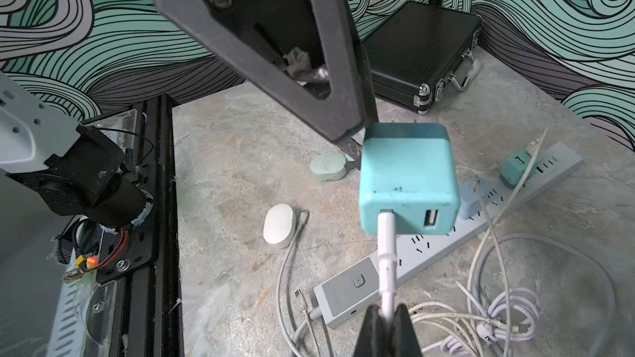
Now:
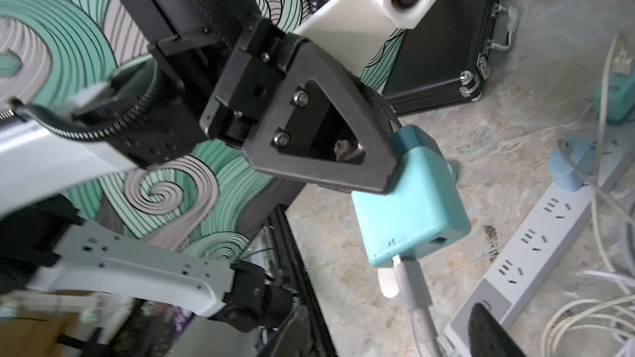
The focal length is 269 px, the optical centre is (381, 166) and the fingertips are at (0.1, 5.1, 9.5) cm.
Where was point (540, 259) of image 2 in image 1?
[417, 259]
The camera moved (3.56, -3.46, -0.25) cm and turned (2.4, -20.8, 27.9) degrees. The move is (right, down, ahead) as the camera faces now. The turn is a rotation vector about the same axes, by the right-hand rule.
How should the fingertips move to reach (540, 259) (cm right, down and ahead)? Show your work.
Same point in image 1: (417, 259)
Lens distortion: small, but non-square pixels can throw off triangulation
Estimated depth ≈ 29.0 cm
Right of the camera ≈ 17.0 cm
Down from the camera ≈ 9.4 cm
Offset = (right, down, depth) - fingertips = (17.0, 9.4, 29.0) - (0.1, 5.1, 9.5) = (16.9, 4.3, 19.5) cm
Between the fingers? no
